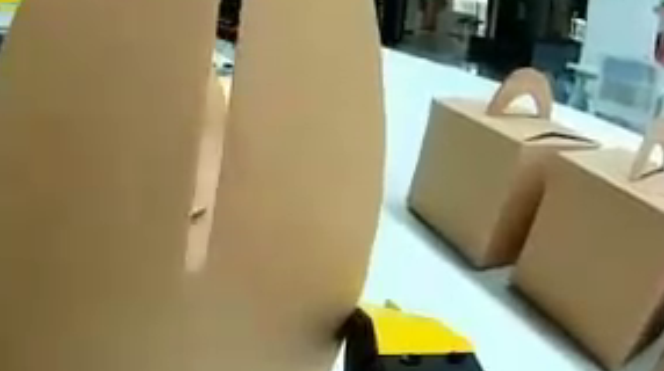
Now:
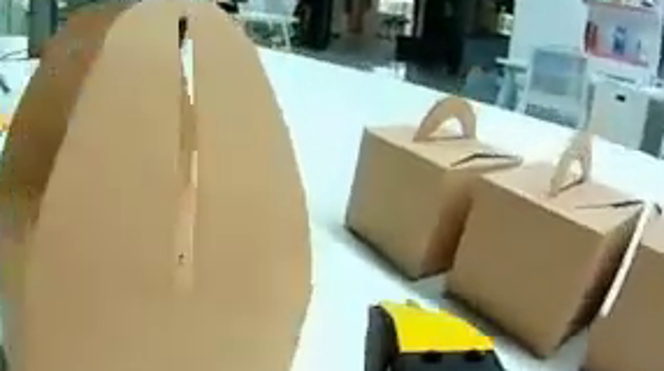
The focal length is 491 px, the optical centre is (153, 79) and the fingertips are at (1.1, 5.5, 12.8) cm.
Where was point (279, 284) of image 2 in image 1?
[335, 247]
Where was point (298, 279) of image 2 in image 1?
[360, 243]
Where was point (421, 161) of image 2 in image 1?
[494, 134]
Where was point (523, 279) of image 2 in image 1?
[595, 276]
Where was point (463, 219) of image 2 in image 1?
[535, 203]
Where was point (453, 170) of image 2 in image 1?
[529, 145]
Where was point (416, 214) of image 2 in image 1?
[484, 197]
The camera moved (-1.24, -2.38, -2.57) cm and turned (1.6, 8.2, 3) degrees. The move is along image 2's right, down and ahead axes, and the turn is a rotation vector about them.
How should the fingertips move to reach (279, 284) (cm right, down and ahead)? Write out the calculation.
Same point in image 1: (335, 247)
Lens distortion: too large to triangulate
Depth by eye ≈ 13.7 cm
Right of the camera ≈ 3.9 cm
Down from the camera ≈ 6.2 cm
Offset = (right, down, depth) - fingertips = (3.9, 6.2, 13.7) - (1.1, 5.5, 12.8) = (2.8, 0.7, 0.9) cm
If I closed now, would that point be between the fingertips? maybe
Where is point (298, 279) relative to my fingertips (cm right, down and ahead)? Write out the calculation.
Same point in image 1: (360, 243)
Lens distortion: too large to triangulate
Depth by eye ≈ 14.0 cm
Right of the camera ≈ 4.6 cm
Down from the camera ≈ 6.3 cm
Offset = (right, down, depth) - fingertips = (4.6, 6.3, 14.0) - (1.1, 5.5, 12.8) = (3.5, 0.8, 1.2) cm
If I closed now, would that point be between the fingertips? maybe
